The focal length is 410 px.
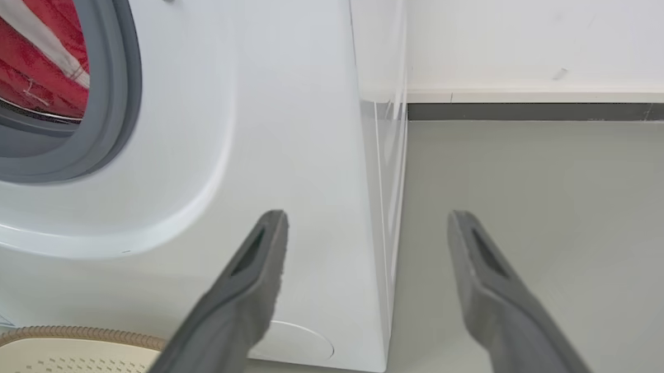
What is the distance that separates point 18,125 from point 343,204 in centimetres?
35.7

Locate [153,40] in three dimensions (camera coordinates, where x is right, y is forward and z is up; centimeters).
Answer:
(-10.8, 25.4, 8.8)

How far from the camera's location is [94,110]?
0.296m

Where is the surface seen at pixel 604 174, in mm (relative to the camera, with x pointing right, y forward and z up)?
(496, 703, 23)

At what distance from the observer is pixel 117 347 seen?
438 millimetres

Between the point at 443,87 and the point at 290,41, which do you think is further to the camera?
the point at 443,87

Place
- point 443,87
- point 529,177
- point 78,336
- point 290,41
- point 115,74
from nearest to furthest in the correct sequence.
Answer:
point 290,41 → point 115,74 → point 78,336 → point 529,177 → point 443,87

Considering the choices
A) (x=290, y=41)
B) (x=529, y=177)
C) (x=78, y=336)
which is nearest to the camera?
(x=290, y=41)

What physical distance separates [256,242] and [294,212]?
0.205 m

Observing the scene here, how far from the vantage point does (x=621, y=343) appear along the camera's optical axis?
48.2cm

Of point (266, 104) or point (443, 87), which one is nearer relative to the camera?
point (266, 104)

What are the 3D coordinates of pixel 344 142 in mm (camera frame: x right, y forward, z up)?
(8, 252, 27)

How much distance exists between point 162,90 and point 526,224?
1.926 feet

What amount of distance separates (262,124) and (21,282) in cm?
41.5

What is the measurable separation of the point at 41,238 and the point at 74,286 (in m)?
0.069

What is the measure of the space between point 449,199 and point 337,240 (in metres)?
0.449

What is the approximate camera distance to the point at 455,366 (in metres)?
0.500

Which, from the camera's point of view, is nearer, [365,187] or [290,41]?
[290,41]

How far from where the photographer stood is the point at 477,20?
2.446 feet

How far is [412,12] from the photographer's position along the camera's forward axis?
0.764 metres

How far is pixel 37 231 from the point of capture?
423 millimetres

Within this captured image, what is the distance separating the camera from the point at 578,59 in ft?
2.444

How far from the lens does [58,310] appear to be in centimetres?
52.0
